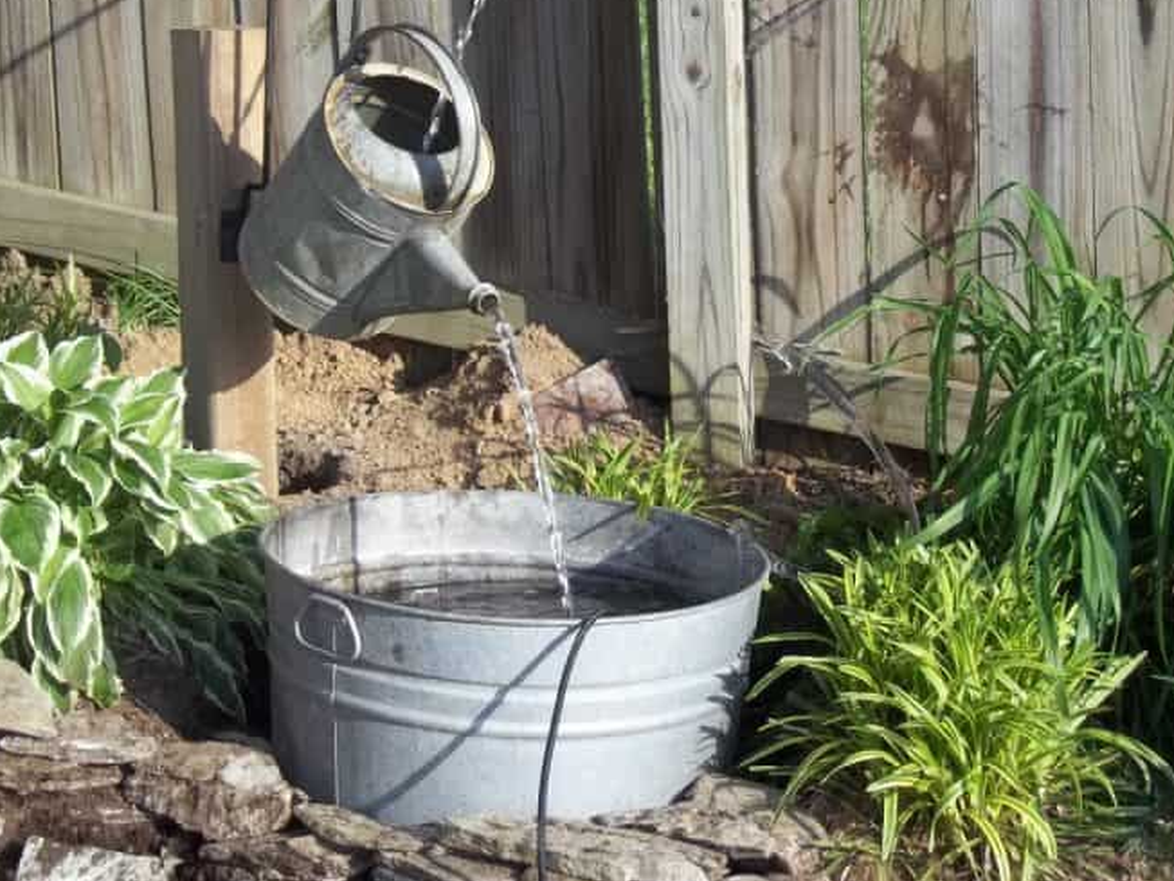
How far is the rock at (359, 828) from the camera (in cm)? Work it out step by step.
Endpoints: (293, 812), (418, 848)
Actual span ≈ 16.6 cm
Apparent span = √((418 − 293)² + (848 − 812)²) = 130 px
Focal length ≈ 2540 px
Distance from the camera = focal length × actual span / apparent span = 2540 × 16.6 / 130 = 324.3 cm
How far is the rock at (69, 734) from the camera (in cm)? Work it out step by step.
Endpoints: (0, 740), (160, 740)
Actual span ≈ 21.8 cm
Apparent span = 160 − 0 = 160 px
Distance from the camera = focal length × actual span / apparent span = 2540 × 21.8 / 160 = 346.1 cm
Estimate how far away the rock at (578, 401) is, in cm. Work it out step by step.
Endpoints: (538, 417), (632, 395)
Actual span ≈ 16.4 cm
Apparent span = √((632 − 538)² + (417 − 395)²) = 97 px
Distance from the camera = focal length × actual span / apparent span = 2540 × 16.4 / 97 = 429.4 cm
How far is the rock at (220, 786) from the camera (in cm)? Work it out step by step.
Endpoints: (126, 791), (294, 791)
Actual span ≈ 22.0 cm
Apparent span = 294 − 126 = 168 px
Distance from the camera = focal length × actual span / apparent span = 2540 × 22.0 / 168 = 332.6 cm
